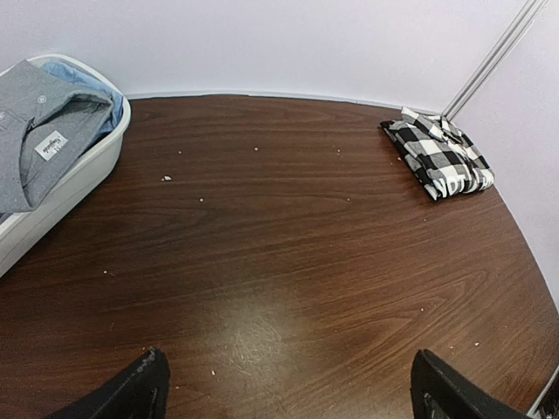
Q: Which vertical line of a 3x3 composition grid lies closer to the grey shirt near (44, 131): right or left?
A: left
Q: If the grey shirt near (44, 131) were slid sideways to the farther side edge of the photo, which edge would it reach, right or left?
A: right
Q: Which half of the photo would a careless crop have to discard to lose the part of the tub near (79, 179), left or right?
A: left
